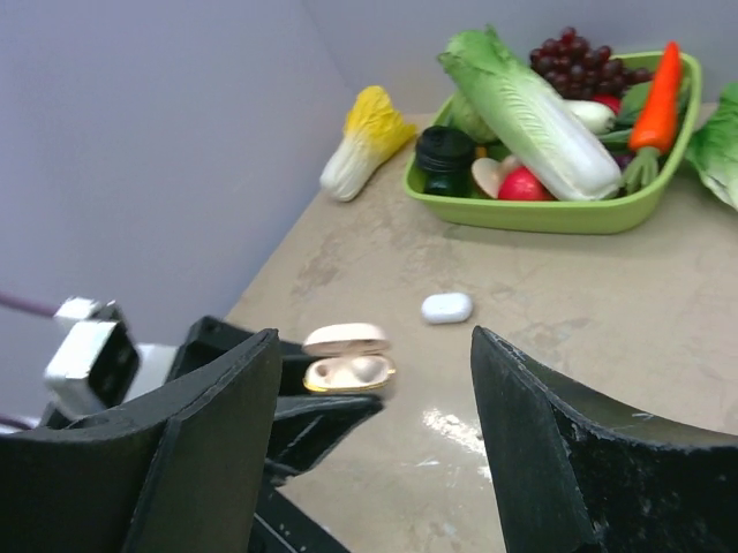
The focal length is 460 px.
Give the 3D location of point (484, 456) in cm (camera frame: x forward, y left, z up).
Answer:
(46.9, -11.1, -18.0)

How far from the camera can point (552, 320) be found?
52.2 centimetres

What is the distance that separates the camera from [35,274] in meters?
0.623

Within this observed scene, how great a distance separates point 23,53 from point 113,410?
27.82 inches

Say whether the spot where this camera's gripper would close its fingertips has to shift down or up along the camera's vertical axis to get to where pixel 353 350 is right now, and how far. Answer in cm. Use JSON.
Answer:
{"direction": "down", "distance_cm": 2.2}

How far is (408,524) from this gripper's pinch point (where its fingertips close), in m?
0.392

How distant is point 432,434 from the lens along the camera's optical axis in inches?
20.01

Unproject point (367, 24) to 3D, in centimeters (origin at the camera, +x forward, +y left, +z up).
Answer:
(79.9, 1.9, 46.0)

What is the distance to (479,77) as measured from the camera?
0.567 metres

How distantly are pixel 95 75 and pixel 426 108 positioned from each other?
560 mm

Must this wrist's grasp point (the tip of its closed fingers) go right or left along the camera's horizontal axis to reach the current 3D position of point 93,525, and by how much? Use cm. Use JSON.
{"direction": "left", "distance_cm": 3.5}

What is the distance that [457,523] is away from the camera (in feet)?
1.456

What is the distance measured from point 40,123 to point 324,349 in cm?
58.3

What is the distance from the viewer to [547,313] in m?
0.530

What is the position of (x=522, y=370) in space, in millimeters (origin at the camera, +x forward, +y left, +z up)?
(103, -33, -20)

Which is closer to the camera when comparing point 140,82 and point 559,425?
point 559,425

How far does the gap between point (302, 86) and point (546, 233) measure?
1.837 ft

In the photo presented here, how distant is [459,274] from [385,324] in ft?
0.403

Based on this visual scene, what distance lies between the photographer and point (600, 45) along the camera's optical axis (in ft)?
2.033

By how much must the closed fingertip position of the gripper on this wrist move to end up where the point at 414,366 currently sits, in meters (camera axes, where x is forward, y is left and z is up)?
(0.423, -0.047, -0.087)

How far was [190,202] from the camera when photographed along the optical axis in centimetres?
76.3

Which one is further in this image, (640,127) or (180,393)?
(640,127)

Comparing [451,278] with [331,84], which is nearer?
[451,278]

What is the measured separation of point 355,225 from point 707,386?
54.9 centimetres

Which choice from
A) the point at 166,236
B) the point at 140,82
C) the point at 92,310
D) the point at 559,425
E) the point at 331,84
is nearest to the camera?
the point at 559,425

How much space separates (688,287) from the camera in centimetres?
47.3

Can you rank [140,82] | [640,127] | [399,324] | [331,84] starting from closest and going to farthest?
[640,127], [399,324], [140,82], [331,84]
